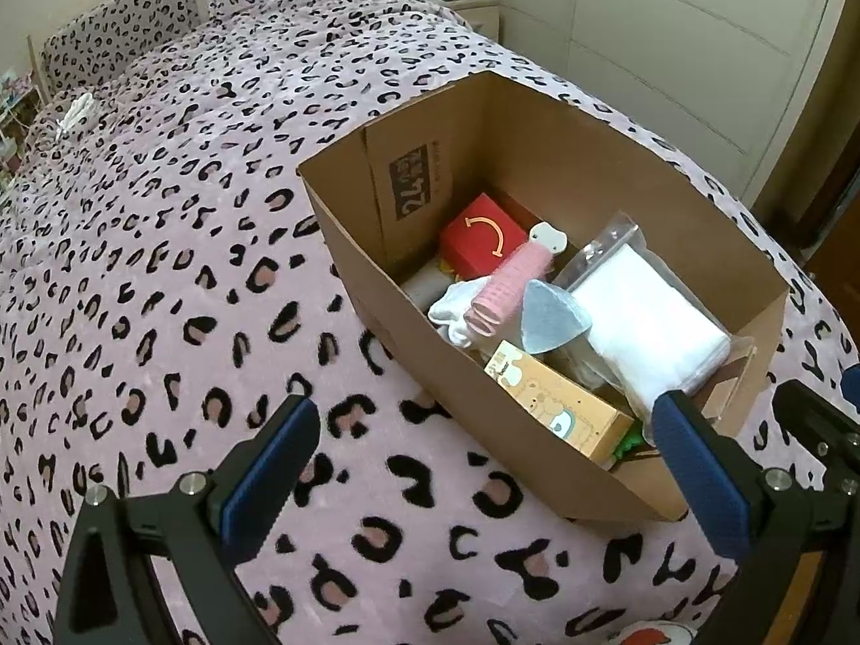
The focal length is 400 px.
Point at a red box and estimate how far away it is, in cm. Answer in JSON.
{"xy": [481, 237], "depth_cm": 28.8}
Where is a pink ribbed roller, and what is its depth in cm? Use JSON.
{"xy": [511, 286], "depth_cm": 22.9}
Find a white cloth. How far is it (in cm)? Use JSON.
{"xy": [454, 314], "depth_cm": 24.0}
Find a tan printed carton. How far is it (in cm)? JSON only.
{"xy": [555, 403], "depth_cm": 19.3}
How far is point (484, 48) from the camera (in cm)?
68.7
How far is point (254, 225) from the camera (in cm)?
37.6
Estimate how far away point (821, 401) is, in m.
0.103
